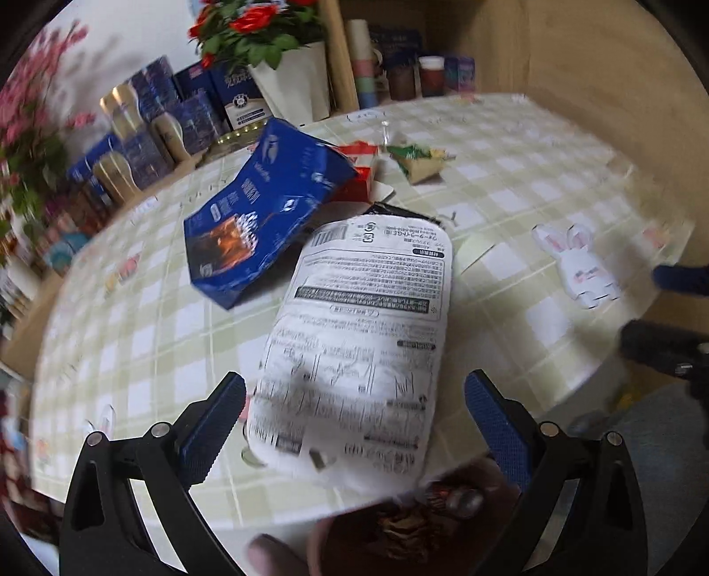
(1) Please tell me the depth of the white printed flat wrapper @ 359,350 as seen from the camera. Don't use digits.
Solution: fifteen centimetres
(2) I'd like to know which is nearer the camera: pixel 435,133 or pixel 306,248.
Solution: pixel 306,248
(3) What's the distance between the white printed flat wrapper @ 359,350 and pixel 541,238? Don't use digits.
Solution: nineteen centimetres
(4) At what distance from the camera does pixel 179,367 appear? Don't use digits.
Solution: nineteen centimetres
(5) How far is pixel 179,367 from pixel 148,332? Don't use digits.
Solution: seven centimetres
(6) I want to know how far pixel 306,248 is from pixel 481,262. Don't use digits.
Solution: fourteen centimetres
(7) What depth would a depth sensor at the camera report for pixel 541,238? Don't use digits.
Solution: twenty centimetres
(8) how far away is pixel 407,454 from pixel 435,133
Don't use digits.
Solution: forty-one centimetres
